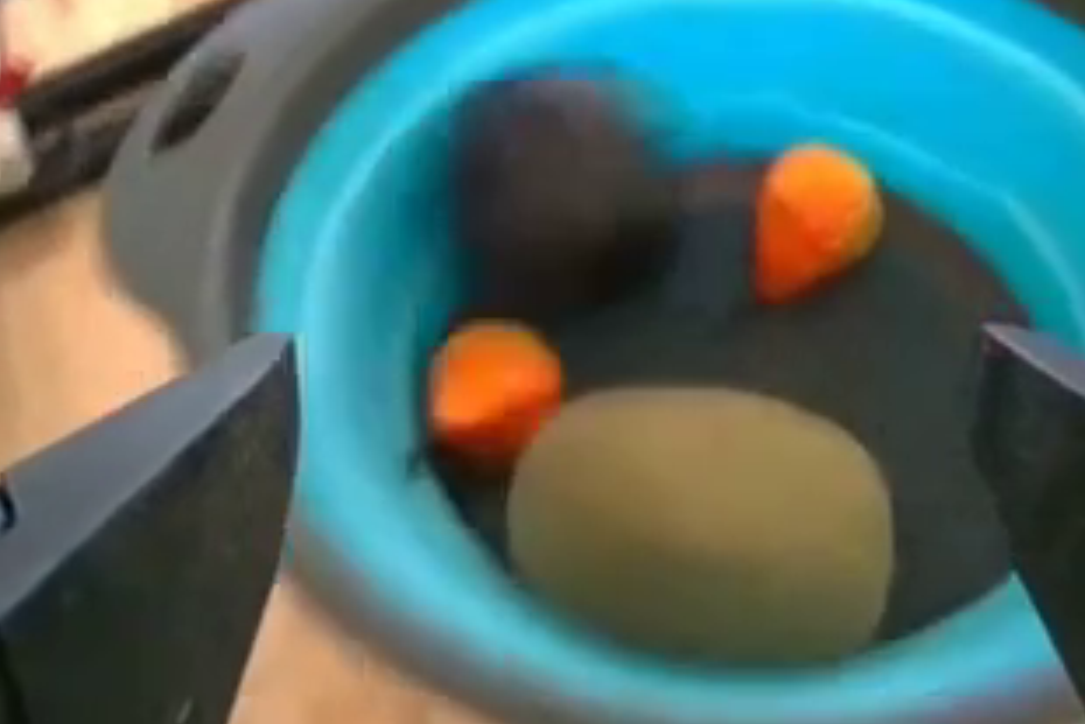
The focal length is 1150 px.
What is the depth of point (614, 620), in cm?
19.9
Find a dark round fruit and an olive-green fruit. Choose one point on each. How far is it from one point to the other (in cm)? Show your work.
Dark round fruit: pixel (561, 173), depth: about 25.4 cm
Olive-green fruit: pixel (701, 515), depth: about 19.6 cm
Offset in the image plane: about 6.5 cm
Depth offset = 25.4 - 19.6 = 5.8 cm
Total distance = sqrt(offset in the image plane^2 + depth offset^2) = sqrt(6.5^2 + 5.8^2) = 8.7 cm
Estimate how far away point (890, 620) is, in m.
0.22
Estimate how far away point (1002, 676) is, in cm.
14.7
